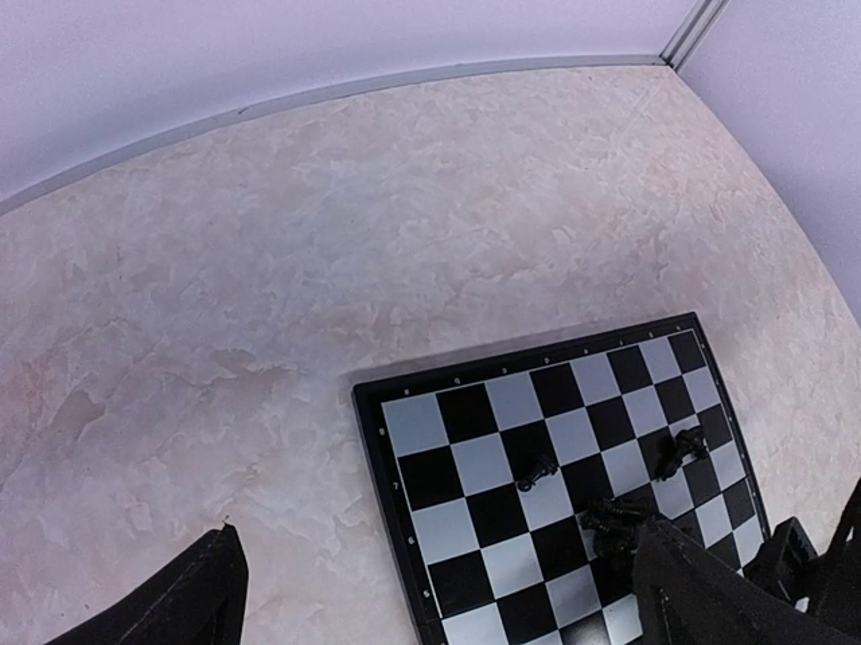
Q: How far forward is the board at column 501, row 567, measured from the fingertips along where the gripper points?
1. 0.336m
2. 0.179m
3. 0.051m
4. 0.096m
A: 4. 0.096m
Q: How far do I shift left or right to line up with the board?
1. right: 0.038m
2. left: 0.038m
A: 1. right: 0.038m
